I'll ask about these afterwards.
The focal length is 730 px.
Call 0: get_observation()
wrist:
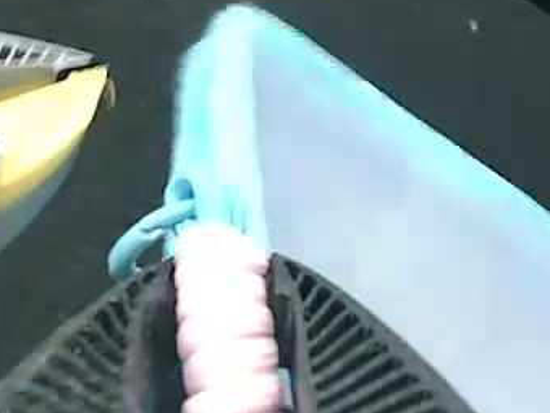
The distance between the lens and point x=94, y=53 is 0.35 m.
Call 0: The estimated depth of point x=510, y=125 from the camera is 0.38 m.
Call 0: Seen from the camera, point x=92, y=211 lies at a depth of 0.30 m.
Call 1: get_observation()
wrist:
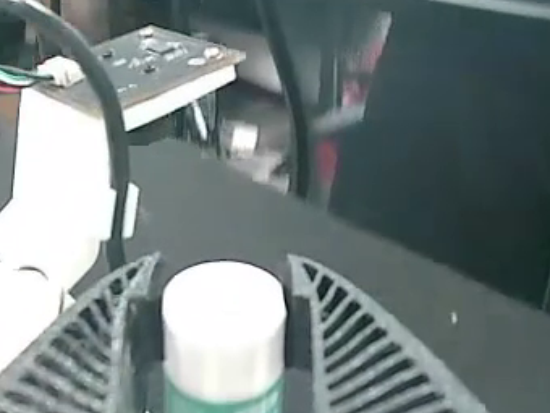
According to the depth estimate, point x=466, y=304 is 0.48 m from the camera.
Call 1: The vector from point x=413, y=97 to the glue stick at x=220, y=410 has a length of 0.66 m.
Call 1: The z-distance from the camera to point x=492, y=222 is 0.74 m.
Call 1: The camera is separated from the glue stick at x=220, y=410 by 0.12 m.
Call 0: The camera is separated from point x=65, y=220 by 0.30 m.
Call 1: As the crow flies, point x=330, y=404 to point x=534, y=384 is 0.36 m.
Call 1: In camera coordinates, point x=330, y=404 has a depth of 0.10 m.
